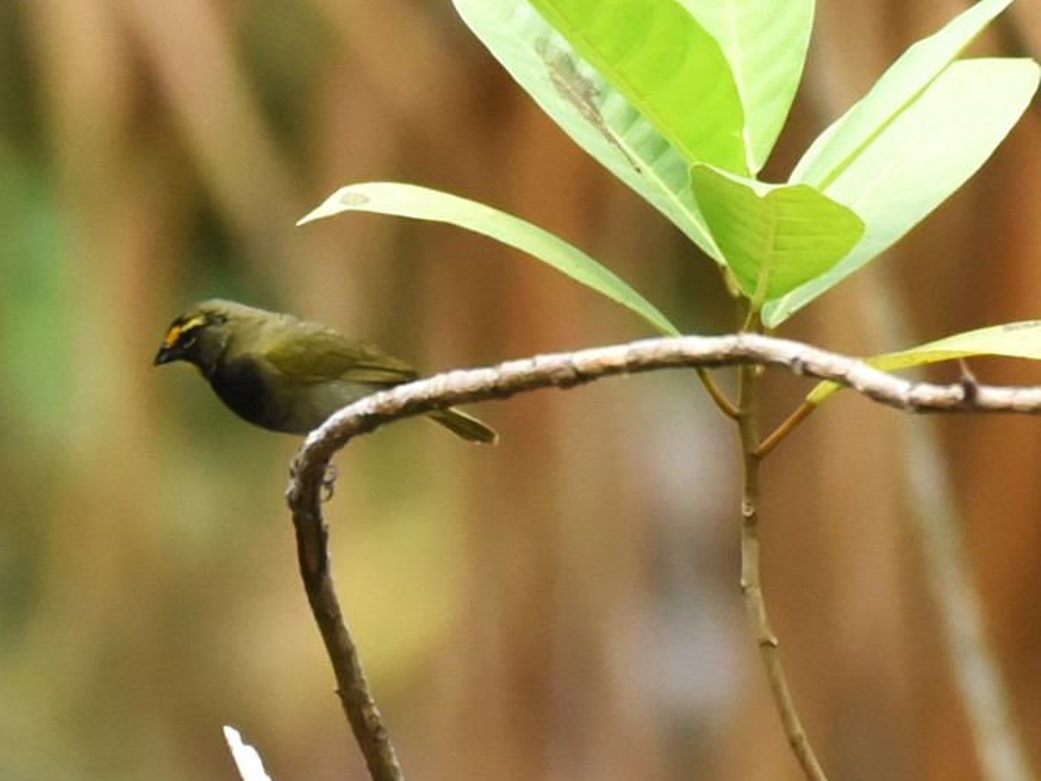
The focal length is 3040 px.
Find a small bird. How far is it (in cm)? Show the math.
Position in the image: (291, 369)
Edges: (167, 335), (489, 425)
Size in pixels = sqrt((489 - 167)^2 + (425 - 335)^2) = 334 px
Actual size ≈ 11.6 cm
Depth = focal length * actual size / size in pixels = 3040 * 11.6 / 334 = 105.6 cm
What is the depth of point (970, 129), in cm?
76.7
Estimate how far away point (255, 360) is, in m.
1.057
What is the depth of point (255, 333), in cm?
107.1
